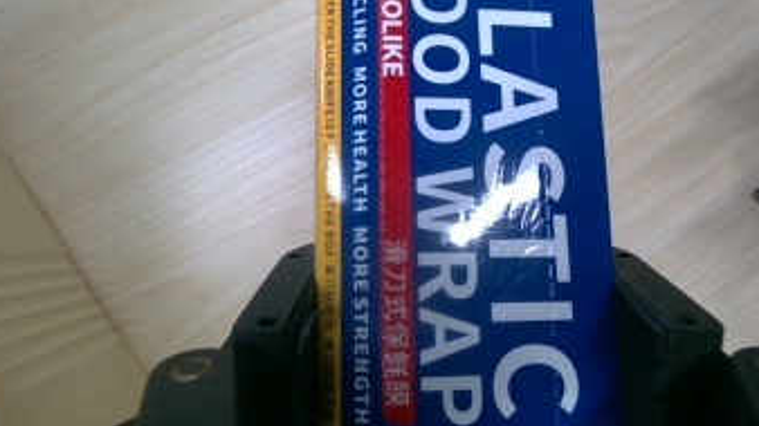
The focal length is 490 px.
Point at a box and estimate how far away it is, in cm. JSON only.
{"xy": [470, 415], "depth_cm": 8.1}
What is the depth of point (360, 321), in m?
0.08
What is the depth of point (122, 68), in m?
0.27
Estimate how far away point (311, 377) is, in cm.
7.9
